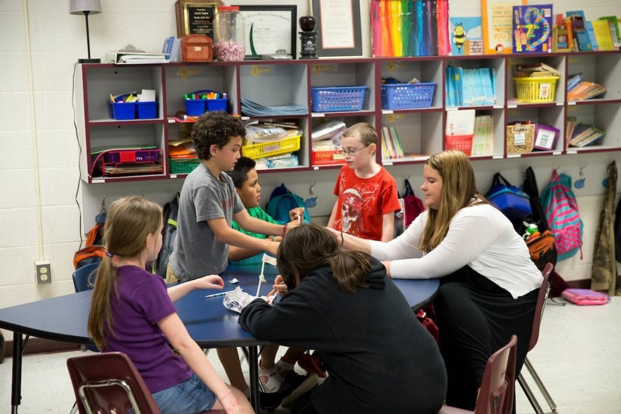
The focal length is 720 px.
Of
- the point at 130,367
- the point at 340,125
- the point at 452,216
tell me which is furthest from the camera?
the point at 340,125

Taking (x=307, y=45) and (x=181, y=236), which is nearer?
(x=181, y=236)

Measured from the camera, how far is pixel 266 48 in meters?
4.67

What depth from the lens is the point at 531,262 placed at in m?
3.05

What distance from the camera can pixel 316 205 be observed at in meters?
5.04

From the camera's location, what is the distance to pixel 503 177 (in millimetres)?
5355

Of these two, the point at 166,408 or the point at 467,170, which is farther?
the point at 467,170

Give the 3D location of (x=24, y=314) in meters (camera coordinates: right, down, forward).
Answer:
(-1.07, 0.40, 2.70)

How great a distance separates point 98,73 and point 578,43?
335 centimetres

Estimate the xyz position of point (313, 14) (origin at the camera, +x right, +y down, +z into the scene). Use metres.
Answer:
(0.02, -1.26, 4.75)

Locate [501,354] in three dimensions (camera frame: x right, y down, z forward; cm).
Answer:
(57, 44, 215)

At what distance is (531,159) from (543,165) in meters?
0.12

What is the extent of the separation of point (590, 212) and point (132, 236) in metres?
4.38

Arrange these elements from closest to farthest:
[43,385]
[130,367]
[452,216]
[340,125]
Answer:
[130,367] → [452,216] → [43,385] → [340,125]

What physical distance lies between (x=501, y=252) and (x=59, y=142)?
280 cm

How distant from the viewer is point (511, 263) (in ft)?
9.78

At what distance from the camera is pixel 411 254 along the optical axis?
335 cm

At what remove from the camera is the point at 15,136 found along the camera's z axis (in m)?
4.36

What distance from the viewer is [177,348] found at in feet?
7.29

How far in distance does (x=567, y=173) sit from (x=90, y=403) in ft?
14.3

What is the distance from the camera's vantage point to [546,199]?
5.46 m

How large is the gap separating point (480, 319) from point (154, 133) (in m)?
2.57

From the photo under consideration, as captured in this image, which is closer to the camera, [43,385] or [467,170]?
[467,170]
